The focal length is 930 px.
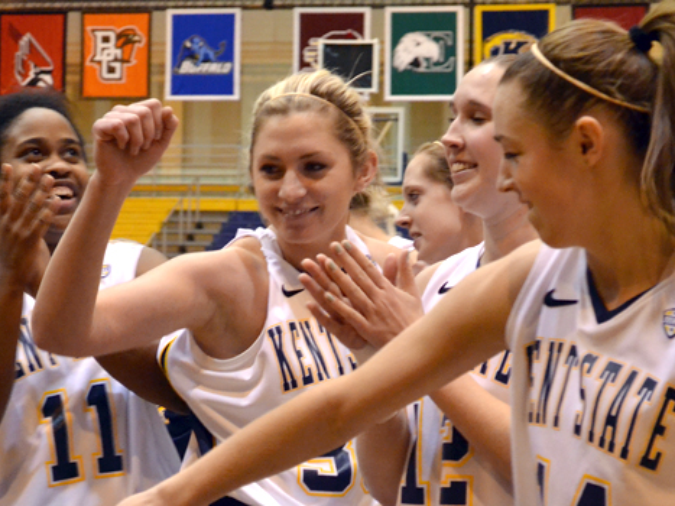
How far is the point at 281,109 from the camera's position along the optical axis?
2.43 m

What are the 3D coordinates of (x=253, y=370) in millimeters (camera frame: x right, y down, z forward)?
(-205, 288, 2273)

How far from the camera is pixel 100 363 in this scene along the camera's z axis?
2460mm

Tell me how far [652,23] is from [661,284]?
0.42 meters

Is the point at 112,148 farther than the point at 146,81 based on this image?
No

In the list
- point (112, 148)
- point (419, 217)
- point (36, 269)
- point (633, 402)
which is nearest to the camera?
point (633, 402)

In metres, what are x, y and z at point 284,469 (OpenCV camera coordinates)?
(-0.09, 0.35, 1.51)

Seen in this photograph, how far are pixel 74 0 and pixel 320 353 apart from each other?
13397 mm

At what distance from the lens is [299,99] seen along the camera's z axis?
2.46 m

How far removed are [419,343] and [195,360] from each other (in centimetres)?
88

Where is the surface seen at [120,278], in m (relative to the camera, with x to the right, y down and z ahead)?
(-0.63, 0.07, 2.67)

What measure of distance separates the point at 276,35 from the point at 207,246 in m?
3.82

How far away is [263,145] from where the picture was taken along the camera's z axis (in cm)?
240

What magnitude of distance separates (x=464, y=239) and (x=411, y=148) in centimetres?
1110

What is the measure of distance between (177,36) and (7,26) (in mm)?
2546

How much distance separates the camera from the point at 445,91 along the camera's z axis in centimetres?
1282

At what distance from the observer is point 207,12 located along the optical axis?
13154 mm

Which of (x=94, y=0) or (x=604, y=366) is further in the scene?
(x=94, y=0)

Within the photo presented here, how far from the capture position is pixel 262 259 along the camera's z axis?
2.44 metres

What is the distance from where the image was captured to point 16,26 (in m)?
13.3

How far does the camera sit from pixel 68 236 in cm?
187

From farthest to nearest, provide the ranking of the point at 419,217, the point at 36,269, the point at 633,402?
the point at 419,217 > the point at 36,269 > the point at 633,402

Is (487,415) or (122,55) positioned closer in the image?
(487,415)
